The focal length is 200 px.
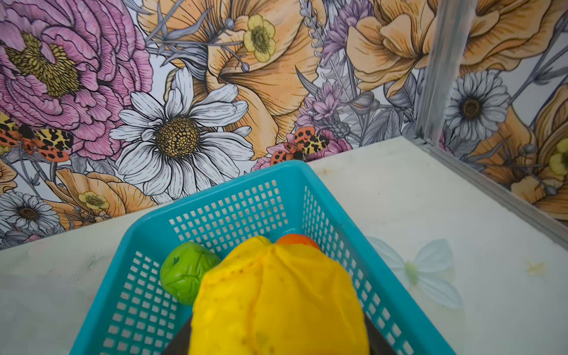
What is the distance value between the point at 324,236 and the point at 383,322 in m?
0.10

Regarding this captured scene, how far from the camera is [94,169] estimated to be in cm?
46.2

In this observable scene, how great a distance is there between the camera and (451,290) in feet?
0.72

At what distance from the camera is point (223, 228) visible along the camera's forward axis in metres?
0.31

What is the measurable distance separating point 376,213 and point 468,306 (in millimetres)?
143

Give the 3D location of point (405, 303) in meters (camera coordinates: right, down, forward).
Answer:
(0.085, 0.072, 0.133)

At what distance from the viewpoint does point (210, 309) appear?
7.1cm

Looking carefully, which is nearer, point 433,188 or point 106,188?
point 433,188

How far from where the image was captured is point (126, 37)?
0.34 meters

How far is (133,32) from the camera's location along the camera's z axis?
1.103 feet

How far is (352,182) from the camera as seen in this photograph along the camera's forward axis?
389 mm

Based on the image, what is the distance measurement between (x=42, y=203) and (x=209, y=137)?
18.05 inches

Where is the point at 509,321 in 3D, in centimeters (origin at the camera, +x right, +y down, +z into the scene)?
(22.4, 12.0, 19.2)

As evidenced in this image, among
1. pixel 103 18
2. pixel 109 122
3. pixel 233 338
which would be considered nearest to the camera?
pixel 233 338

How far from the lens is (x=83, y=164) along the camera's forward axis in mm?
453

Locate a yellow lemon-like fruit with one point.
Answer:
(277, 295)

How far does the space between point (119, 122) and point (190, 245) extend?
1.065ft

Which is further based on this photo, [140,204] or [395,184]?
[140,204]
